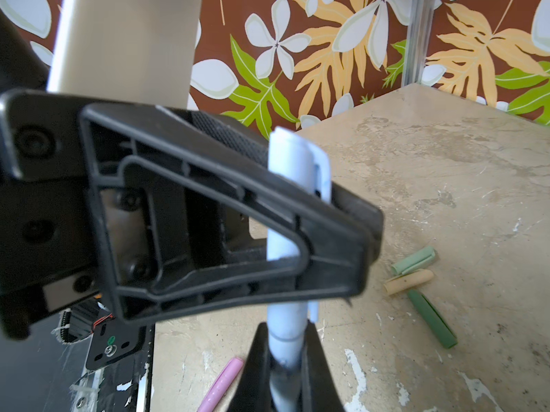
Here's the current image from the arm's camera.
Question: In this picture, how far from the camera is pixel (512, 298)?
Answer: roughly 24 centimetres

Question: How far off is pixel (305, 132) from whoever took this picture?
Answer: roughly 58 centimetres

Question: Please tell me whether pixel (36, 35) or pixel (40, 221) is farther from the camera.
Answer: pixel (36, 35)

